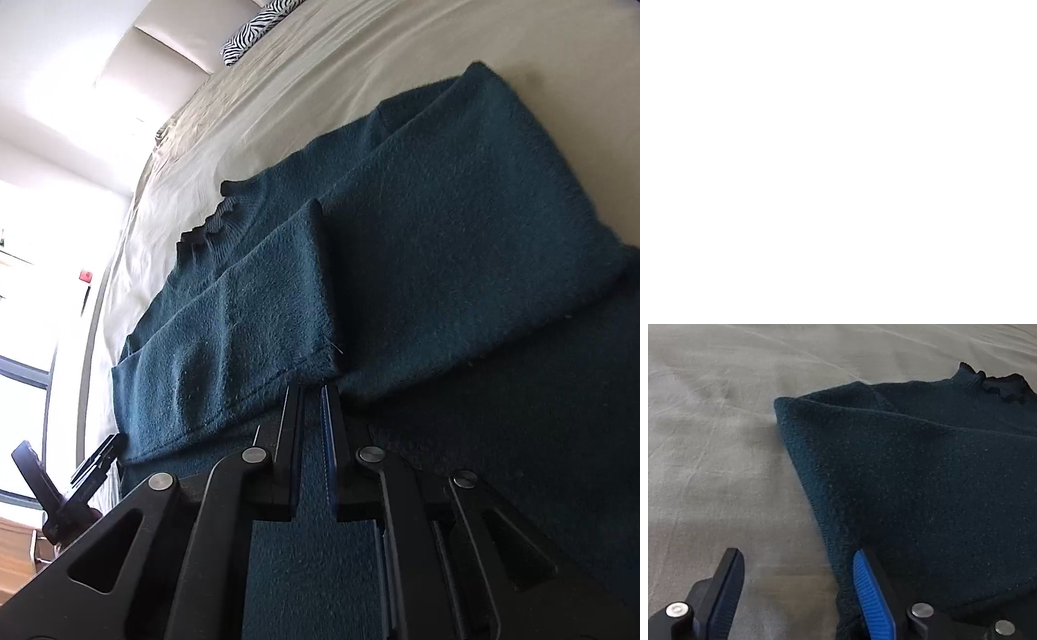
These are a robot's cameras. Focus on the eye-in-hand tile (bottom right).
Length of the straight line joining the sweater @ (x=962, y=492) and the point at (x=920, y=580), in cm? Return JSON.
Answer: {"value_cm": 6.4}
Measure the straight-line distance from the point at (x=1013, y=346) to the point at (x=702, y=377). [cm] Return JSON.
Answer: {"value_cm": 53.8}
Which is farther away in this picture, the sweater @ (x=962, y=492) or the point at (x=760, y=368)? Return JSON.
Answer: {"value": "point at (x=760, y=368)"}
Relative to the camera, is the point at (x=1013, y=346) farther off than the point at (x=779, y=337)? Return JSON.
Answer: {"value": true}
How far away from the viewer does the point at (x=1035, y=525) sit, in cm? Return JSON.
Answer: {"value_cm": 16.0}
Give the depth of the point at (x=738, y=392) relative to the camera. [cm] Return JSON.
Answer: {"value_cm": 20.9}
